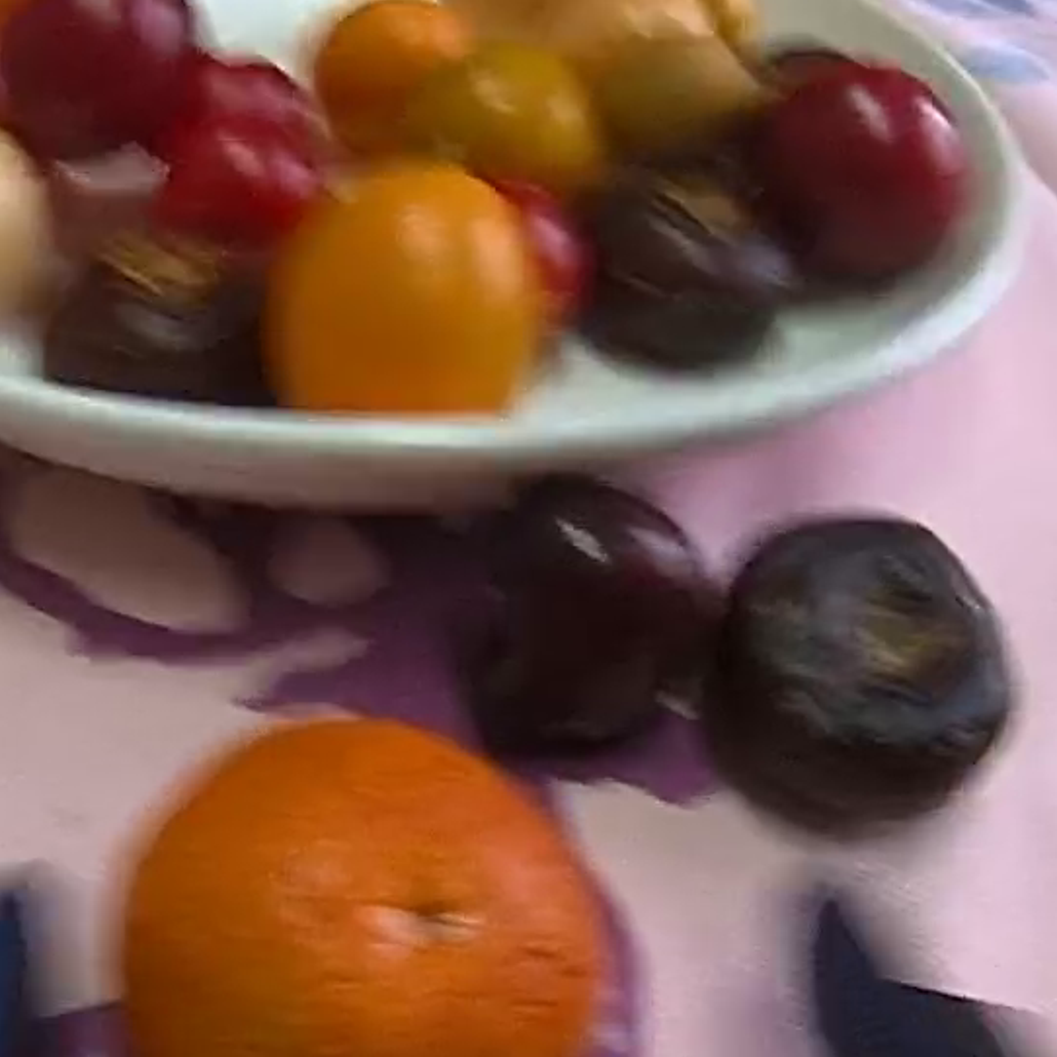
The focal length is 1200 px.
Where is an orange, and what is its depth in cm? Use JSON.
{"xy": [367, 958], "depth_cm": 9.8}
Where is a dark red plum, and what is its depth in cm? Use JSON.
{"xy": [591, 617], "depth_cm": 14.1}
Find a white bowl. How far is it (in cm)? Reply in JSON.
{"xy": [923, 334], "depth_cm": 15.7}
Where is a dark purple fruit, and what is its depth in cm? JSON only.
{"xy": [864, 695], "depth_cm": 13.8}
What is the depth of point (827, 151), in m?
0.184
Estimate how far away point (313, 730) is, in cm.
10.9
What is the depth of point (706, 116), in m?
0.200
